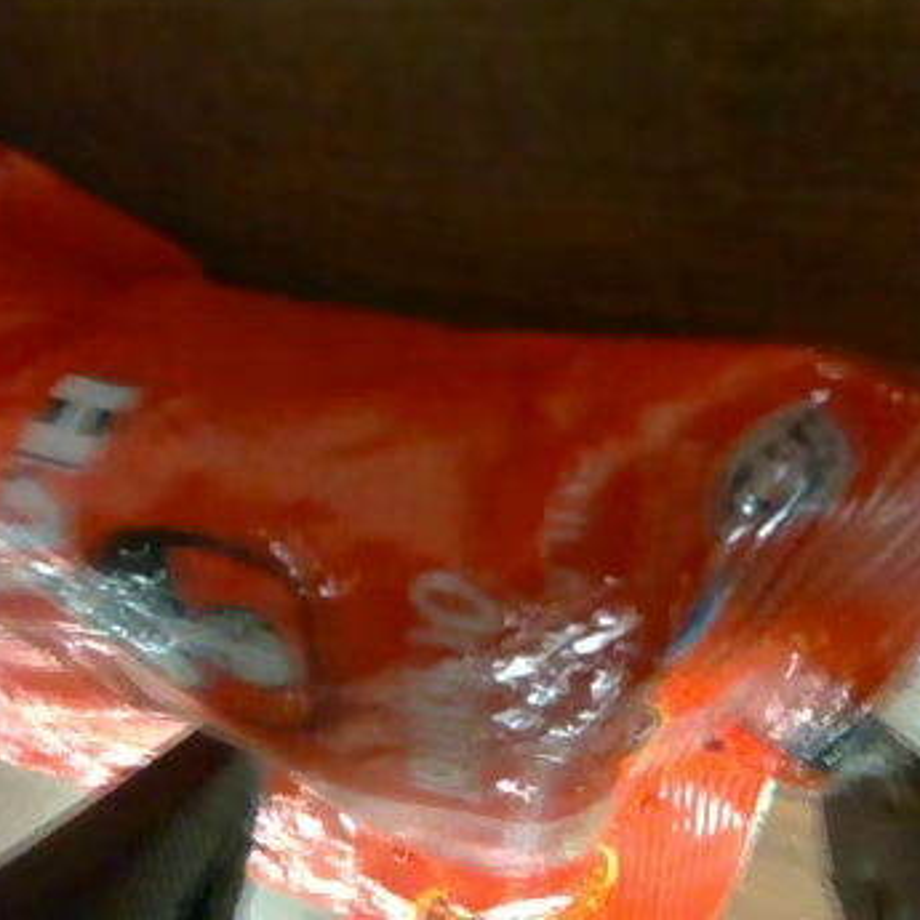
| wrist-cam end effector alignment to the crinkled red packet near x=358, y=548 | left by 1.3 centimeters; up by 3.7 centimeters |
